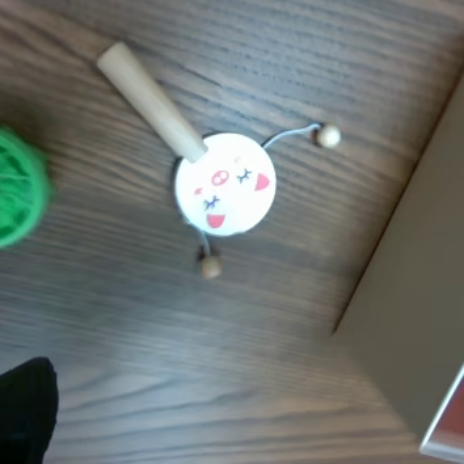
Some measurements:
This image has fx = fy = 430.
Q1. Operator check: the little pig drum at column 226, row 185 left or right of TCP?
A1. Confirmed: left.

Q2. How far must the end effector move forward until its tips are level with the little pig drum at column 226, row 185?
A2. The little pig drum at column 226, row 185: 122 mm.

